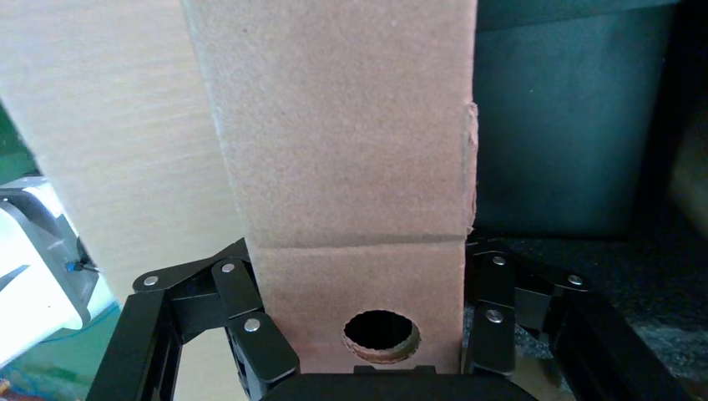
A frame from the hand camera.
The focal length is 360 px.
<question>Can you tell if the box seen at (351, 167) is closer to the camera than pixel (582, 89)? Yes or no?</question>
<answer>yes</answer>
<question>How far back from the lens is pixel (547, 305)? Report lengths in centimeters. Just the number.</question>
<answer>11.6</answer>
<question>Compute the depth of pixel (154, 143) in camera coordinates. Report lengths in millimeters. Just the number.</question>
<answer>196</answer>
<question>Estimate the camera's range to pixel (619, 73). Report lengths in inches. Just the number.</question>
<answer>9.8</answer>
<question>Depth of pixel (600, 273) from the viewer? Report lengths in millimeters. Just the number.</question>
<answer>265</answer>
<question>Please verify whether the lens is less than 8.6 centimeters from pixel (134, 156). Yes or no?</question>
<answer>no</answer>
